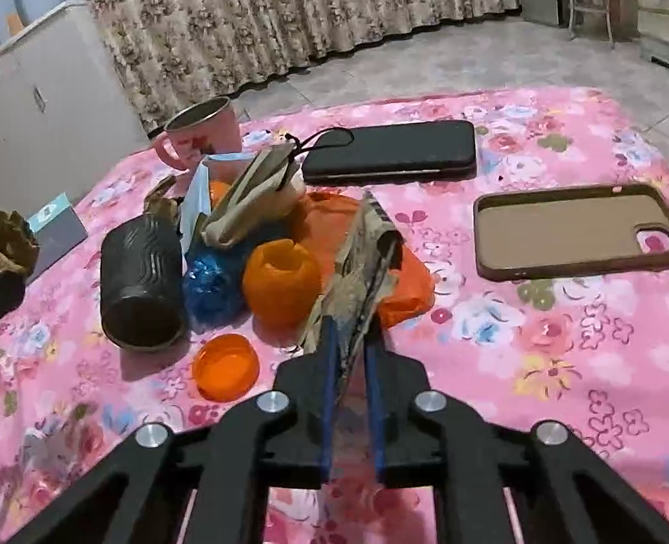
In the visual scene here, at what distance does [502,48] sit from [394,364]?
228.2 centimetres

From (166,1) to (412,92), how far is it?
146.9 centimetres

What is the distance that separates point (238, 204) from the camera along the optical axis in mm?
229

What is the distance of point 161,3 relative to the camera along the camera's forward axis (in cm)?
166.2

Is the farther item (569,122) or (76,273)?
(76,273)

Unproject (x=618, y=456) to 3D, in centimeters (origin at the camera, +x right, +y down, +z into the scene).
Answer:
(12.2, 8.6, 12.6)

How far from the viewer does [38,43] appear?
1.093m

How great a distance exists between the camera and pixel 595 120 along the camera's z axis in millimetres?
303

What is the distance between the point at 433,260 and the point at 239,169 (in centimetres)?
20.0

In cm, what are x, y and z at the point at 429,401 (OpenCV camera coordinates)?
(2.0, 2.8, 7.9)

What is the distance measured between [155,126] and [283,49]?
2.972 feet

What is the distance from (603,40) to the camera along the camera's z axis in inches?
64.46

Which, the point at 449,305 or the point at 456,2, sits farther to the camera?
the point at 456,2

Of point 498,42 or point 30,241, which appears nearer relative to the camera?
point 30,241

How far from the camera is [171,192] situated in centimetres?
41.9

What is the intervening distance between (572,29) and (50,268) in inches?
108.27

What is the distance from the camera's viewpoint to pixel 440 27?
92.25 inches

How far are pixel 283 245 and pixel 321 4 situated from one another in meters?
2.361

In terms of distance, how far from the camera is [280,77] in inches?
88.37

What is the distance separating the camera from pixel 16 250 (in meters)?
0.163

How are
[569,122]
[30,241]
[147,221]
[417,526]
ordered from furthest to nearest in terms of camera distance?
[569,122], [147,221], [30,241], [417,526]

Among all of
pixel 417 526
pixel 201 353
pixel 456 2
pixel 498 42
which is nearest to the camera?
pixel 417 526

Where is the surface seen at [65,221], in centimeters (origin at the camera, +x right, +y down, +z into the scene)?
(-31.2, -4.9, 37.8)
